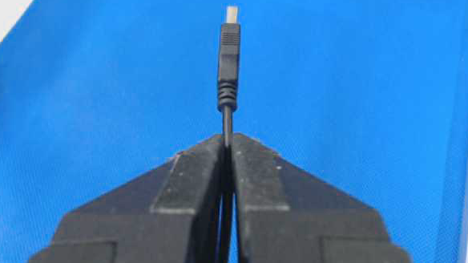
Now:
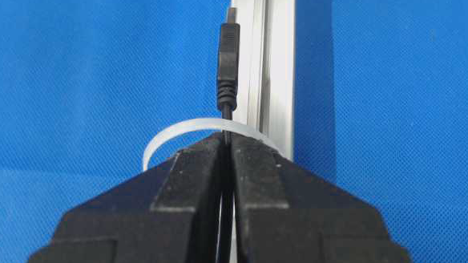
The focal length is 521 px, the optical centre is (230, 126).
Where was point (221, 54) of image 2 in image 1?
moved
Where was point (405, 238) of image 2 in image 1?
out of view
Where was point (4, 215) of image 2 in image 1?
out of view
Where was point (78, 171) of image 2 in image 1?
out of view
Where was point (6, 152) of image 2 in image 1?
out of view
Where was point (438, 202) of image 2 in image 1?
out of view
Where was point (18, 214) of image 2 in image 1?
out of view
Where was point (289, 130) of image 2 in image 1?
out of view
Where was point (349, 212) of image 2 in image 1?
on the gripper
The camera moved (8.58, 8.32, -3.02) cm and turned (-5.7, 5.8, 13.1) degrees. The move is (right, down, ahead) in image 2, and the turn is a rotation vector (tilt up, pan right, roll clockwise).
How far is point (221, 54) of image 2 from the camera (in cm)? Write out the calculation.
Same point in image 1: it moved, so can't triangulate
Estimated depth ≈ 17.0 cm
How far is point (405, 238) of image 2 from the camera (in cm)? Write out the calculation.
Same point in image 1: out of view, so can't triangulate
Estimated depth ≈ 22.2 cm
